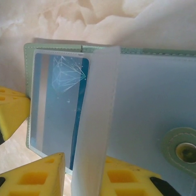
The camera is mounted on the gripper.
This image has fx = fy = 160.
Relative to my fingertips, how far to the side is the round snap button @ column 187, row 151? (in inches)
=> right by 2.0
